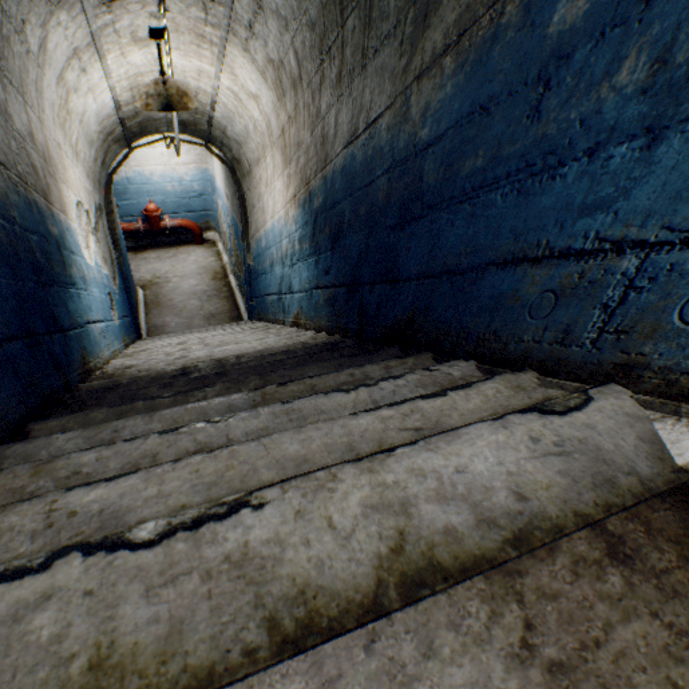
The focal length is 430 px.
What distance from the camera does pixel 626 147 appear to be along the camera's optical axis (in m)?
1.00

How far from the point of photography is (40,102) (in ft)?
8.44

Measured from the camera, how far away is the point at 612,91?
3.29 ft

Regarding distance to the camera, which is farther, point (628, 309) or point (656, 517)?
point (628, 309)

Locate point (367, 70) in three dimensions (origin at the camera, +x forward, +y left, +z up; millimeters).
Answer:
(2017, -110, 1352)

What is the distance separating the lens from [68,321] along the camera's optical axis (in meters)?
2.59

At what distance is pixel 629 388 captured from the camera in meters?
1.14

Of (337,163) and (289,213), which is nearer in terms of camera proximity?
(337,163)

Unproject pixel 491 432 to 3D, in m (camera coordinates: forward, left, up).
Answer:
(1.00, -0.33, -0.20)

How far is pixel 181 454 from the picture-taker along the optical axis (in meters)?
1.28

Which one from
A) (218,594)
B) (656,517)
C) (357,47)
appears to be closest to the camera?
(218,594)

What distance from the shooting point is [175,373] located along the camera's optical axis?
97.5 inches

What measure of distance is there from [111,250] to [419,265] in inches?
174

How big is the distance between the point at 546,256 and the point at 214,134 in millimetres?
4415

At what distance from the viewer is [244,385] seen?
1979 mm

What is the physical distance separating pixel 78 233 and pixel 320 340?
2.11 meters

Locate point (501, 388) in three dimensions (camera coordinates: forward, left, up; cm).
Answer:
(136, -48, -13)

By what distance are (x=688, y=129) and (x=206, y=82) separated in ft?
12.4

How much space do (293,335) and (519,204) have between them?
2.55m

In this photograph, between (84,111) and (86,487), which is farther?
(84,111)

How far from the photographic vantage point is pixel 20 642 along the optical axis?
2.07ft

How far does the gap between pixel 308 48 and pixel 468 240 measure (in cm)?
183

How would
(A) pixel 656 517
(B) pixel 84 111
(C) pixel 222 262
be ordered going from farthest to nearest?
(C) pixel 222 262 → (B) pixel 84 111 → (A) pixel 656 517
